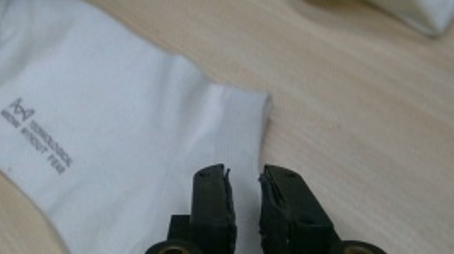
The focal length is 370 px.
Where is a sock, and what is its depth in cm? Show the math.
Pixel: (93, 113)
Opposite edges: (60, 236), (156, 47)
Apparent span = √((156 − 60)² + (236 − 47)²) = 212 px
Real span ≈ 8.8 cm
Depth = focal length × real span / apparent span = 370 × 8.8 / 212 = 15.4 cm
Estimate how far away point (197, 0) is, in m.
0.17
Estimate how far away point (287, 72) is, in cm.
15.3
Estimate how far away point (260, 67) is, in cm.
15.6
